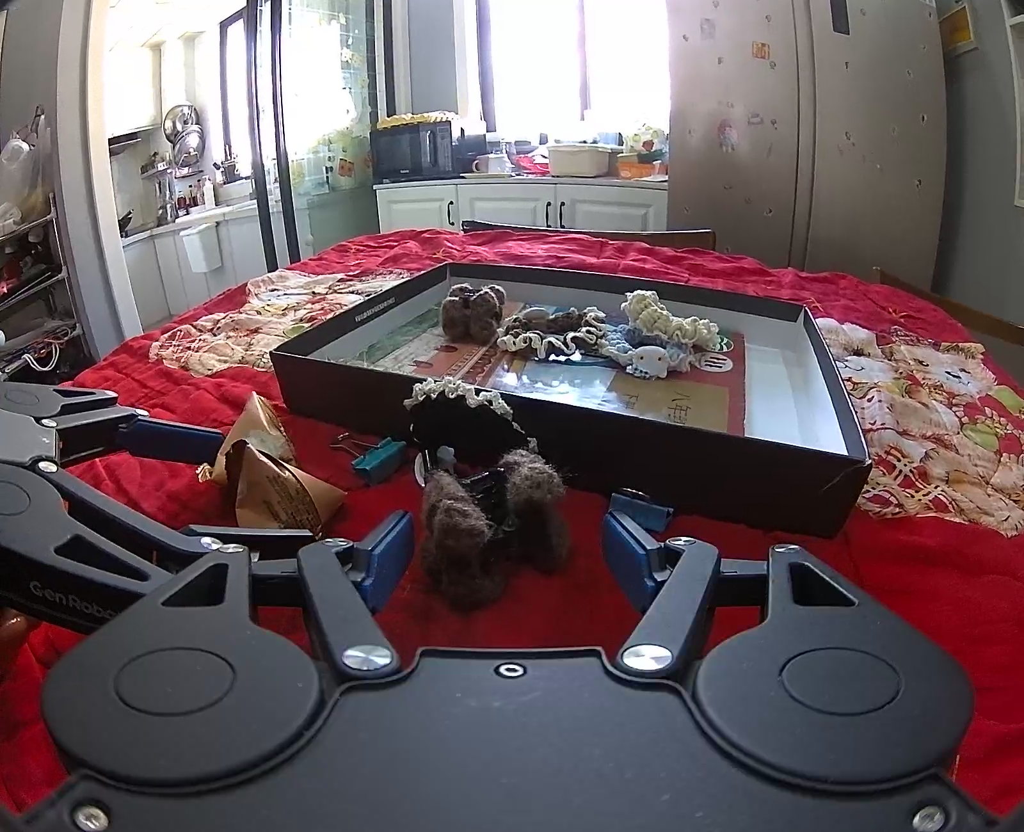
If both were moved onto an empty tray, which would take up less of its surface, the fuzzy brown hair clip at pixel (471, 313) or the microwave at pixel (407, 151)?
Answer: the fuzzy brown hair clip
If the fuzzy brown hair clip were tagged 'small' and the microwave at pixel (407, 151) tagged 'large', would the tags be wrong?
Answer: no
